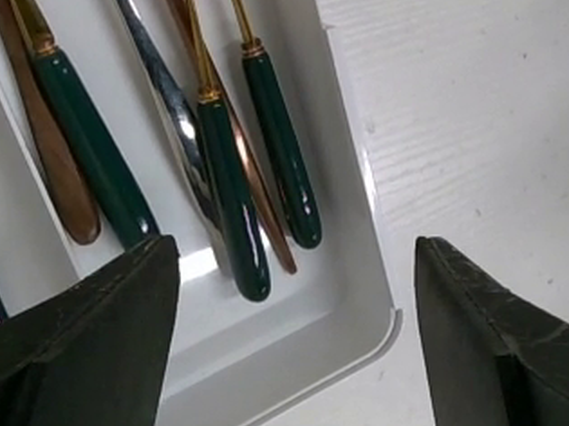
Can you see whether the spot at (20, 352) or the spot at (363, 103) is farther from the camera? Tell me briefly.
I think the spot at (363, 103).
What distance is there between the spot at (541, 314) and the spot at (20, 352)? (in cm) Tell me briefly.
Roughly 7 centimetres in a straight line.
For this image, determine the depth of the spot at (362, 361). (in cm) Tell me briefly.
Estimated at 28 centimetres.
